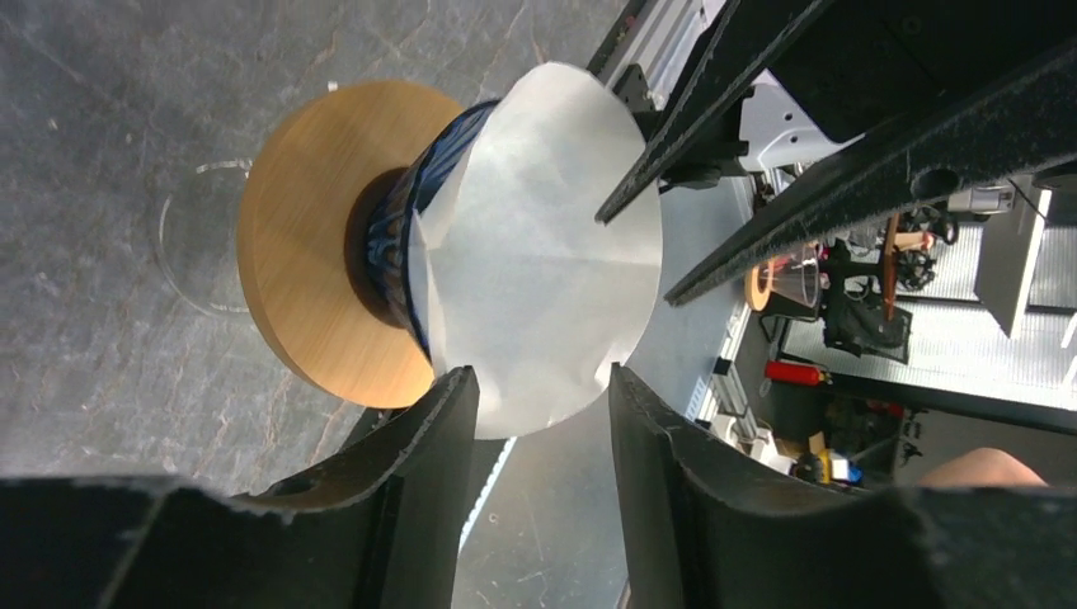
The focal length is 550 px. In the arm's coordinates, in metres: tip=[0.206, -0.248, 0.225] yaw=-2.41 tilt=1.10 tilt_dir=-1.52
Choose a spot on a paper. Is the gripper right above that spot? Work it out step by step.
Paper: pixel (532, 279)
Going straight down, the gripper lands at: (512, 368)
Gap right in the picture ~ 0.006 m
Gap up in the picture ~ 0.025 m
Picture right, in the arm's axes = (cos(yaw), sin(yaw)) = (cos(-2.41), sin(-2.41)) = (-0.744, -0.668)
Picture up, in the arm's axes = (-sin(yaw), cos(yaw)) = (0.668, -0.744)
Move = gap right * picture right + gap up * picture up = 0.006 * (-0.744, -0.668) + 0.025 * (0.668, -0.744) = (0.012, -0.023) m
Goal = tip + move = (0.206, -0.248) + (0.012, -0.023) = (0.218, -0.271) m
Distance to move = sqrt(0.012**2 + (-0.023)**2) = 0.026 m
Lined up (within 0.02 m)? 0.026 >= 0.02, so no
